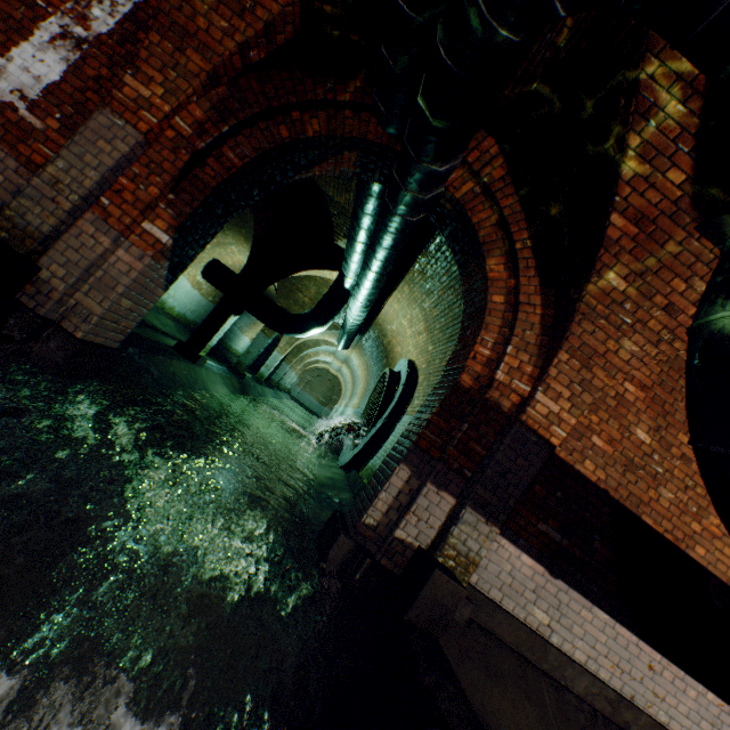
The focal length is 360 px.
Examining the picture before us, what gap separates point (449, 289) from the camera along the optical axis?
22.0ft

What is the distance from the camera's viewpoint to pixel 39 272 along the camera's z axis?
3.30 metres

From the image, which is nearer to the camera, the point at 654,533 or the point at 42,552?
the point at 42,552

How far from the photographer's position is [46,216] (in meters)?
3.28

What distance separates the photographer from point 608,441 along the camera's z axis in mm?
3979

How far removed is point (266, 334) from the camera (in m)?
13.6

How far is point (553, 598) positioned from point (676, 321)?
3.00 meters

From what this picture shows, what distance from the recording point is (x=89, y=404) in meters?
3.46

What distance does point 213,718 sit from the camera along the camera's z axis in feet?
4.96

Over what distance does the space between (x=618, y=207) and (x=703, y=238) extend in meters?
0.74

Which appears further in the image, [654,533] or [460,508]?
[654,533]

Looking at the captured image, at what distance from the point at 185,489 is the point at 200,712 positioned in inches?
91.2

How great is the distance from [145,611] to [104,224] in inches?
129

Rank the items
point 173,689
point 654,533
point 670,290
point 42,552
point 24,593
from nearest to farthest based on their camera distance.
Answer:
point 173,689 < point 24,593 < point 42,552 < point 670,290 < point 654,533

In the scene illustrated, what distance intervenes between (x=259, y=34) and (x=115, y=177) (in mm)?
1916

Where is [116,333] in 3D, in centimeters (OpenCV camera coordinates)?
(-266, -34, 391)

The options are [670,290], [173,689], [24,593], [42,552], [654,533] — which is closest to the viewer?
[173,689]

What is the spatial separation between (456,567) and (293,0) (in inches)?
212

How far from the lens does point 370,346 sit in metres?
15.6

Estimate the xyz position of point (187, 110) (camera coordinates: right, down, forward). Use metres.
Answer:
(-1.75, -2.51, 3.60)

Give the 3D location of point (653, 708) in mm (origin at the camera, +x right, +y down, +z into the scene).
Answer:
(2950, 3522, 3738)

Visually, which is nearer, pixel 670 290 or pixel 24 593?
pixel 24 593

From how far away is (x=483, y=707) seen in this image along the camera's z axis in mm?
2676
